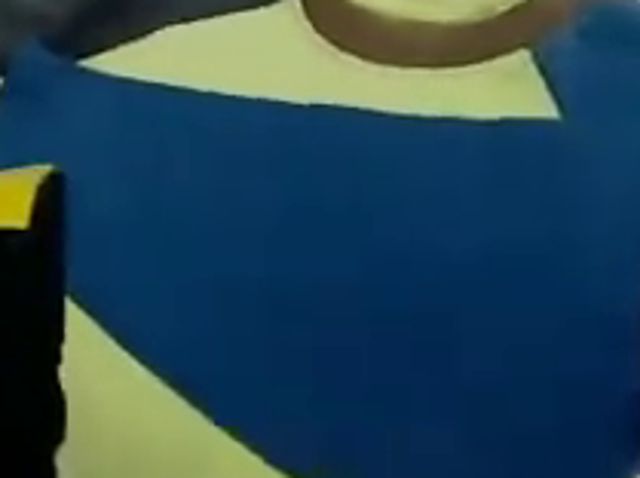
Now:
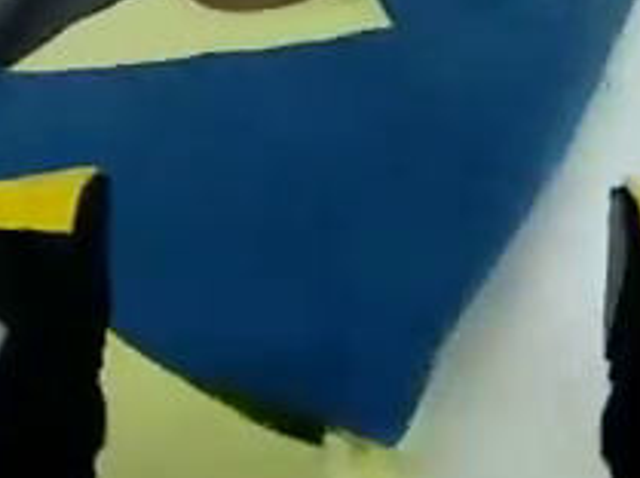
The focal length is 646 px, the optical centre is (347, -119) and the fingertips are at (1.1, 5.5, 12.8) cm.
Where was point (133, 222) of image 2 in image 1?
[225, 282]
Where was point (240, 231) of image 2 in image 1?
[374, 327]
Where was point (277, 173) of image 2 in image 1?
[422, 268]
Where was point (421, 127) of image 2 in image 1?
[593, 244]
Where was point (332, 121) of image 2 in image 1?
[490, 218]
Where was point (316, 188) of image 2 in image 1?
[470, 294]
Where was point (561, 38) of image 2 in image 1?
out of view
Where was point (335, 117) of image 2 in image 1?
[494, 216]
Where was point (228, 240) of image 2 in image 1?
[358, 335]
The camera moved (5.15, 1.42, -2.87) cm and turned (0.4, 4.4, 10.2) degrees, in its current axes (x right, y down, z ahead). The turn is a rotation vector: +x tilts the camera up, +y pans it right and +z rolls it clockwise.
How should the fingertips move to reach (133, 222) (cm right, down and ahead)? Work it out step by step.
Match in image 1: (225, 282)
Lens distortion: too large to triangulate
Estimated depth ≈ 19.2 cm
Right of the camera ≈ -7.4 cm
Down from the camera ≈ 11.8 cm
From the fingertips = (right, down, depth) − fingertips = (-7.4, 11.8, 19.2) − (1.1, 5.5, 12.8) = (-8.5, 6.3, 6.4) cm
If I closed now, would that point be between the fingertips? no
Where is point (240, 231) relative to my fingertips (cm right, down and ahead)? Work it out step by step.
Match in image 1: (374, 327)
Lens distortion: too large to triangulate
Estimated depth ≈ 17.4 cm
Right of the camera ≈ -3.3 cm
Down from the camera ≈ 10.6 cm
From the fingertips = (right, down, depth) − fingertips = (-3.3, 10.6, 17.4) − (1.1, 5.5, 12.8) = (-4.4, 5.1, 4.6) cm
If I closed now, would that point be between the fingertips? no
